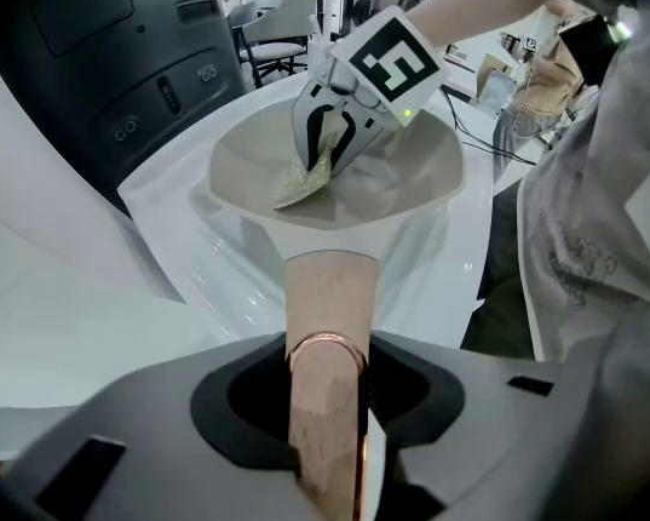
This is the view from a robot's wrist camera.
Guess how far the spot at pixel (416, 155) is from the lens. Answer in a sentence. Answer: The distance from the camera to the spot at pixel (416, 155) is 8.7 in.
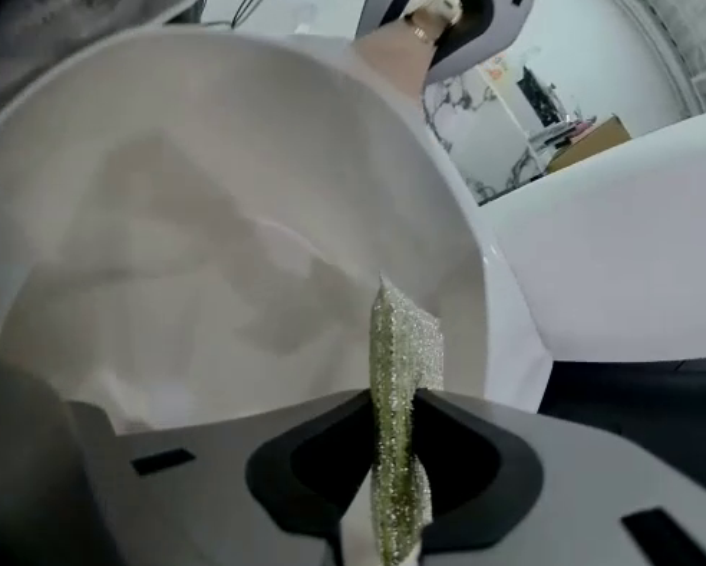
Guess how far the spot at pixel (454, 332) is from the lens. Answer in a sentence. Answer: The distance from the camera to the spot at pixel (454, 332) is 5.6 in.
